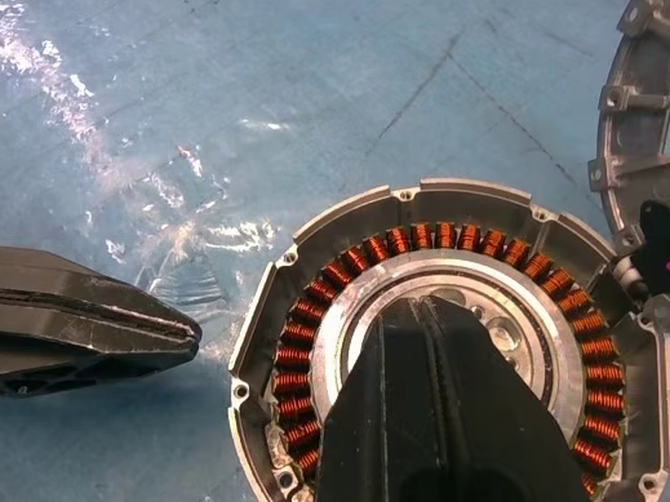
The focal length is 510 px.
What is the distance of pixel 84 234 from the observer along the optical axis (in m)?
0.180

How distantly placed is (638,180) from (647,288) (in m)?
0.024

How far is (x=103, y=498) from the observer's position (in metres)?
0.136

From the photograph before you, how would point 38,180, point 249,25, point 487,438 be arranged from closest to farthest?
point 487,438, point 38,180, point 249,25

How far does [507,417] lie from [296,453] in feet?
0.182

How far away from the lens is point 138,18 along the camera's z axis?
235 millimetres

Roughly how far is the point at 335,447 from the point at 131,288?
0.080m

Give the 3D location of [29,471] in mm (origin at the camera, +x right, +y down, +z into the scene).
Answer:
(-84, 60, 142)

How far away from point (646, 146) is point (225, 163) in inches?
5.34

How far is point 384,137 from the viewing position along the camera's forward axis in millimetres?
188

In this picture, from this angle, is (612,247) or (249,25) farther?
(249,25)

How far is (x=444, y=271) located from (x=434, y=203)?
0.018 metres

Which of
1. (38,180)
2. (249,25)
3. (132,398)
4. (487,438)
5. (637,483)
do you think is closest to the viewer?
(487,438)

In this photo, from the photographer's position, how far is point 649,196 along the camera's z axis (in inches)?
4.22

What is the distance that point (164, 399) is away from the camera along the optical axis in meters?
0.148

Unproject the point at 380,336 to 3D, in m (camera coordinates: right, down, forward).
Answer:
(0.007, 0.013, 0.078)

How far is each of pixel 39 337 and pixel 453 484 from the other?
0.317 feet

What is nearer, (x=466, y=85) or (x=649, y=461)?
(x=649, y=461)

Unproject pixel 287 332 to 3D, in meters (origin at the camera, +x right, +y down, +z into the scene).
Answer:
(-0.011, 0.018, 0.115)

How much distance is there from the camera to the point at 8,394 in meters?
0.126

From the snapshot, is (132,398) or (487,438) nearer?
(487,438)

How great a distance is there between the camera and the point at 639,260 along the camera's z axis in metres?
0.110

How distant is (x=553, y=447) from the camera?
6.2cm
